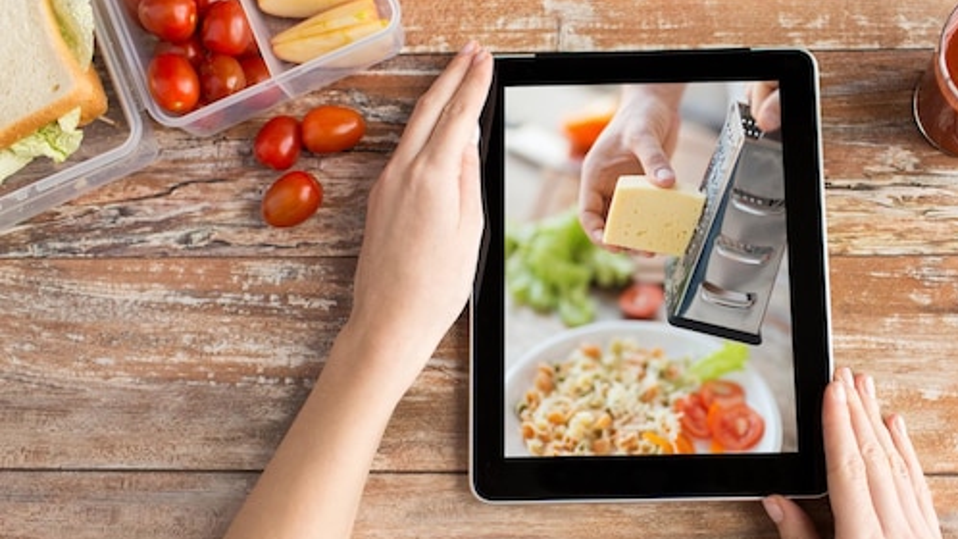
What is the depth value of the tablet computer? I need it in mm. About 791 millimeters
Now find how far the point at x=422, y=89 is from the tablet computer located at x=655, y=282. I need it in mm. About 169 millimeters
please estimate depth for the point at x=152, y=199
I need it in mm. About 806 millimeters
